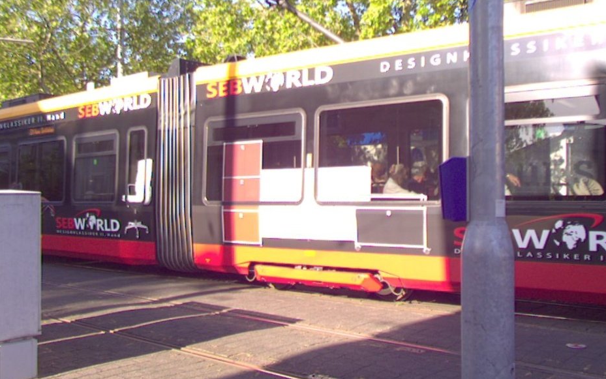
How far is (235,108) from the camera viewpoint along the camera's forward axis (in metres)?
9.46

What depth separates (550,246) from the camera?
6.76 m

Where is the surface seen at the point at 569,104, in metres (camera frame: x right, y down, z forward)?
(3.56, -1.11, 8.64)

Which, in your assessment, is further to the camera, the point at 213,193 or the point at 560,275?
the point at 213,193

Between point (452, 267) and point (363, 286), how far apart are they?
119 centimetres

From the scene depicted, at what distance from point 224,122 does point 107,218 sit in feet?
10.6

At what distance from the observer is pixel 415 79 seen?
7681mm

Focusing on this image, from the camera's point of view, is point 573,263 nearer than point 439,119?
Yes

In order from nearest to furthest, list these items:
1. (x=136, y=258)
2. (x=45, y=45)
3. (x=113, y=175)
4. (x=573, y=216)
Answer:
1. (x=573, y=216)
2. (x=136, y=258)
3. (x=113, y=175)
4. (x=45, y=45)

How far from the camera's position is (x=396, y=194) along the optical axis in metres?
7.72

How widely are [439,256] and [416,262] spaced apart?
313 mm

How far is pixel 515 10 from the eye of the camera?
6.29ft

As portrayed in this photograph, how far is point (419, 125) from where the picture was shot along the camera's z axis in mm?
10119

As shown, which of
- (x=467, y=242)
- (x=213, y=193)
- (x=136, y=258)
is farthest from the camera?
(x=136, y=258)

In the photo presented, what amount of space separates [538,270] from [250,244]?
156 inches

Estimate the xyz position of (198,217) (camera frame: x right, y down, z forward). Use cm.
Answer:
(-156, 41, 981)

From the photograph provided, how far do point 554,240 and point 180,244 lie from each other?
561 cm

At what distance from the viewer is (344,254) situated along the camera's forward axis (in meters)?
8.16

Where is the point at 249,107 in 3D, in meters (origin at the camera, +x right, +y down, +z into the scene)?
(-0.75, -1.12, 9.14)

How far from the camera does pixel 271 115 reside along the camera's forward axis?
8.93 metres

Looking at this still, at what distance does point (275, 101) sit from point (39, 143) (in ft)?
20.9

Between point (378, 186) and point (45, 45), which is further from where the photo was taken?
point (45, 45)

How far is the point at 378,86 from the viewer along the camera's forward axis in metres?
8.09
